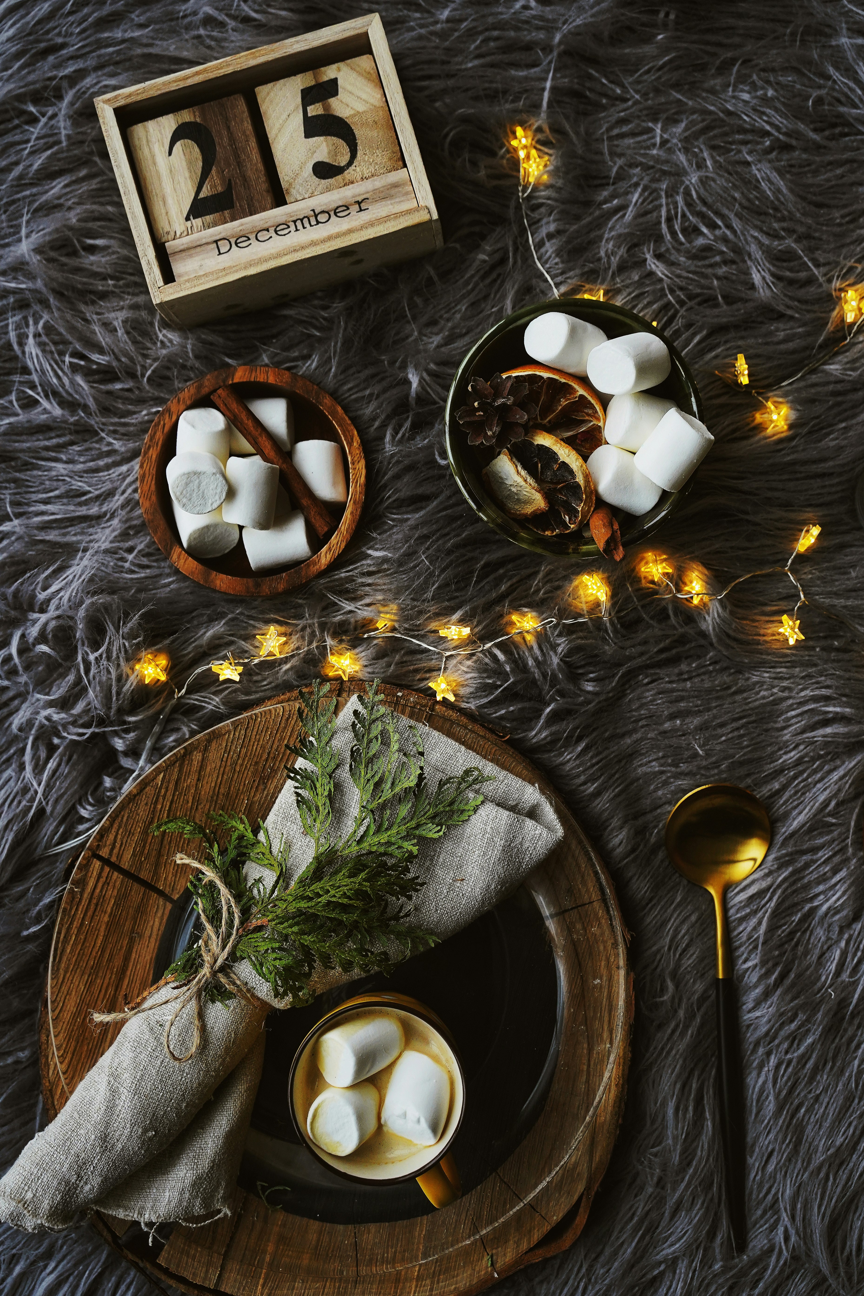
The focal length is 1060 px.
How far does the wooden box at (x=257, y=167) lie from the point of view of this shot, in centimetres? It's 47.0 centimetres away.
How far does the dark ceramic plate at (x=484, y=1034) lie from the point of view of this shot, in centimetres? It's 46.9 centimetres away.
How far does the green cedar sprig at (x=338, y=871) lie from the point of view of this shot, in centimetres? It's 42.3 centimetres away.
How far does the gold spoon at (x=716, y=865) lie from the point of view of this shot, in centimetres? It's 49.2 centimetres away.
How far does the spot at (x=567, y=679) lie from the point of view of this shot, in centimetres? It's 49.4 centimetres away.
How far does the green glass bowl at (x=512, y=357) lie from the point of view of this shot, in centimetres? It's 46.7 centimetres away.
